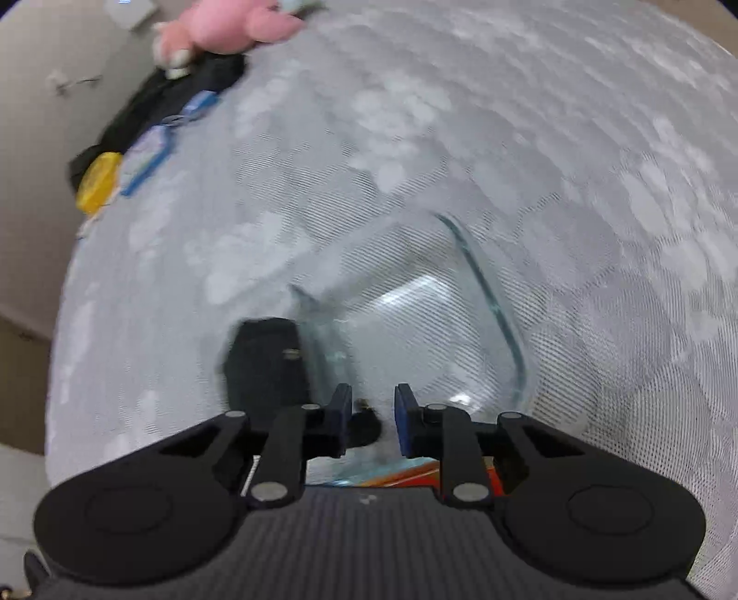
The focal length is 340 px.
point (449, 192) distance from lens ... 25.2cm
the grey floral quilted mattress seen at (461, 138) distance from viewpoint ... 26.9cm
